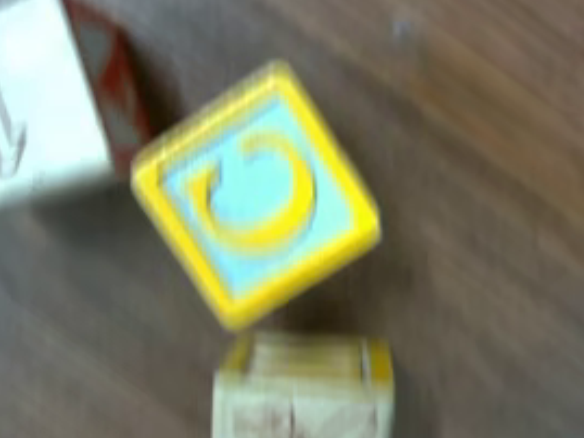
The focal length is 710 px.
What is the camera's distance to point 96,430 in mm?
144

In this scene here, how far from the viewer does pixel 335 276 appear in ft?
0.450

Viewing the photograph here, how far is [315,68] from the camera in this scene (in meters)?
0.134

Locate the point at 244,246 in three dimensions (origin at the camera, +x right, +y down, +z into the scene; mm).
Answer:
(-7, 4, 108)

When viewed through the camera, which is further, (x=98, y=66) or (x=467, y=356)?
(x=467, y=356)

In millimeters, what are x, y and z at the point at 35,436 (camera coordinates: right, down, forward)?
(-54, 46, 146)

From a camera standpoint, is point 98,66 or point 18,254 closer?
point 98,66

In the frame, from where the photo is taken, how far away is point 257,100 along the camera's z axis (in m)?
0.106

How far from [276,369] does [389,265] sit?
0.111 ft

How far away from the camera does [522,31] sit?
5.12 inches

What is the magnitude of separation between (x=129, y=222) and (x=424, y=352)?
0.064 meters

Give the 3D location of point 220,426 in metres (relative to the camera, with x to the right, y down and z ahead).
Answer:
(-0.011, 0.033, 0.111)

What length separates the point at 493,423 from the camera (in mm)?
137

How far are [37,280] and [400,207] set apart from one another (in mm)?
74

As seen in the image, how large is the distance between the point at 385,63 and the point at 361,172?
0.020 meters

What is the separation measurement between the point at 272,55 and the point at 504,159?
0.047m

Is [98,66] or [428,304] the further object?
[428,304]

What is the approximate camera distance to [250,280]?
108 millimetres

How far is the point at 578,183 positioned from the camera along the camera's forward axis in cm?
13.2

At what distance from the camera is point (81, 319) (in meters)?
0.142

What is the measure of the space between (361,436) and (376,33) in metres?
0.072
